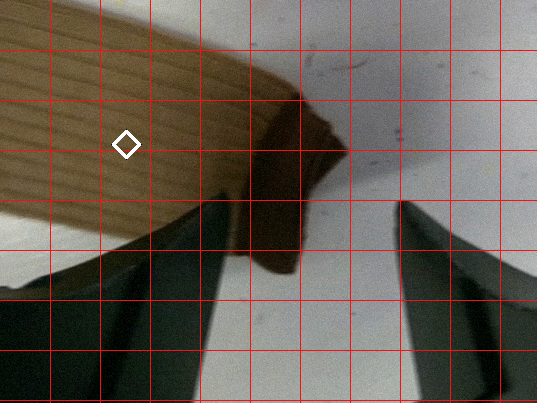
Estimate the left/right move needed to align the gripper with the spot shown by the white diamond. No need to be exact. 0.07 m to the left, more or less.
